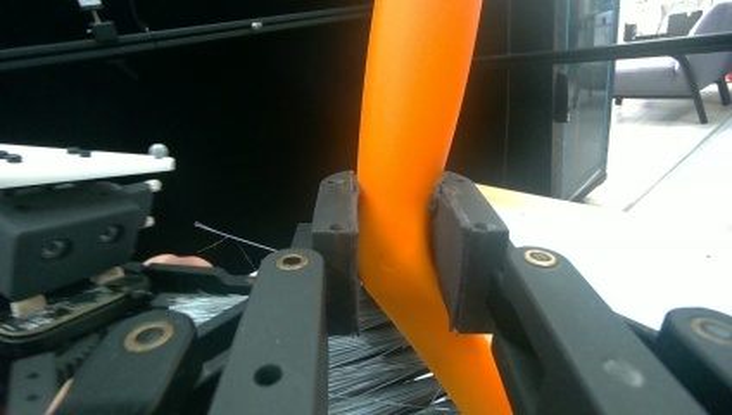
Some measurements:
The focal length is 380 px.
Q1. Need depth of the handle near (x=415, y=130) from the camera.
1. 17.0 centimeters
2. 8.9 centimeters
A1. 2

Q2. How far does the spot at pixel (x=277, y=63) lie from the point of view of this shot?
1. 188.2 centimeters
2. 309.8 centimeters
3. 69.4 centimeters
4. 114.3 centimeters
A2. 4

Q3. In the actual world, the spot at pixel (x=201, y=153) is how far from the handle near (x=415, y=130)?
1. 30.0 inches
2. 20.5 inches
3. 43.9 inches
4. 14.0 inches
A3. 3

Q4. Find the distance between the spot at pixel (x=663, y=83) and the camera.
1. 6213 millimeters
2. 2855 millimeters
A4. 2

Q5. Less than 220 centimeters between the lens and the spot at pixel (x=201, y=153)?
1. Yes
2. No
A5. 1

